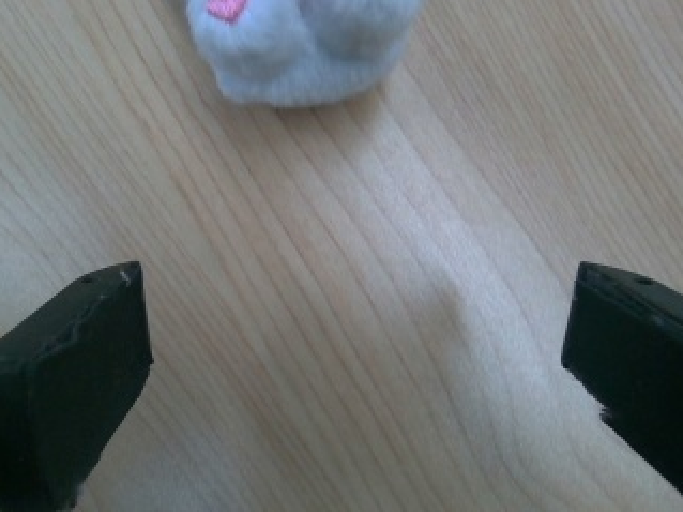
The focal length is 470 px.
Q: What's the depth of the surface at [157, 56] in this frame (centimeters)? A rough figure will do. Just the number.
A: 14
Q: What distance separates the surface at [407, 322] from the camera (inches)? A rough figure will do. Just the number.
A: 5
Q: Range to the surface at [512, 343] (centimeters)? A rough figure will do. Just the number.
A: 14
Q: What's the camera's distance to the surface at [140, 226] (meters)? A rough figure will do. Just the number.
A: 0.13
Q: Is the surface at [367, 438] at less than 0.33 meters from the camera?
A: Yes.
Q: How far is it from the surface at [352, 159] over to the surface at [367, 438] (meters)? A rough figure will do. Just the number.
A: 0.08
